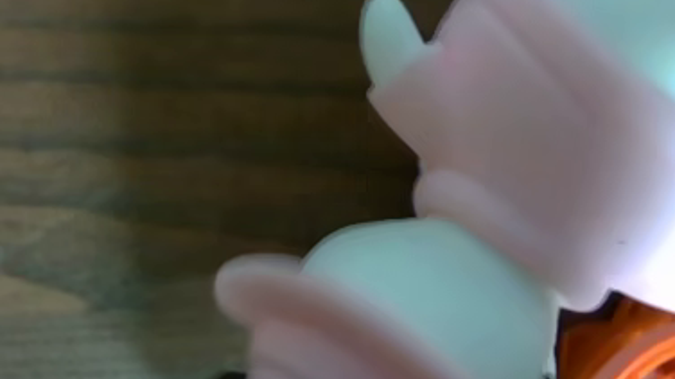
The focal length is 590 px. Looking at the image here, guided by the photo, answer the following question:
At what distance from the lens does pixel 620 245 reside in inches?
3.22

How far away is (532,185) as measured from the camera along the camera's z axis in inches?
3.28

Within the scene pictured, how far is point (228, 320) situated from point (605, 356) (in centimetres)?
7.4

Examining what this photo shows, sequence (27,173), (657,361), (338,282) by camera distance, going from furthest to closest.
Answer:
(27,173) → (657,361) → (338,282)

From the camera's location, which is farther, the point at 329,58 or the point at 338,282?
the point at 329,58

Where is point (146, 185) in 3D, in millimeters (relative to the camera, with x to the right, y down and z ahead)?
(-38, -1, 120)

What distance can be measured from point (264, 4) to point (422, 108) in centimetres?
4.4

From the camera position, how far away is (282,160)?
0.390 feet

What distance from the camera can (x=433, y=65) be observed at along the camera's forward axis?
0.088 meters

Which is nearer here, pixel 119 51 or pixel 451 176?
pixel 451 176

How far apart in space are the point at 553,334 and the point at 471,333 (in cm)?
1.7

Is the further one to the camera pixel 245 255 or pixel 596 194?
pixel 245 255

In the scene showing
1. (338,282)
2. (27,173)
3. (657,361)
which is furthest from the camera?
(27,173)

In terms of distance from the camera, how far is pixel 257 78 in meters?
0.117

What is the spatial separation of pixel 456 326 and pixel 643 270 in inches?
1.27

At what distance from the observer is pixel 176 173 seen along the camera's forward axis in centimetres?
11.9

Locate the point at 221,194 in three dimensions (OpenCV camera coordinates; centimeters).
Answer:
(-2.3, 0.1, 12.0)

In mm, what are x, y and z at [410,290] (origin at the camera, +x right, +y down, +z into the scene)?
(10, 13, 77)

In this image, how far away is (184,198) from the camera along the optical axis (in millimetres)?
120

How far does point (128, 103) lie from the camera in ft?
0.387

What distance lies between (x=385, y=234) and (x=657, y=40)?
0.047m

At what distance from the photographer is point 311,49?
0.116 metres
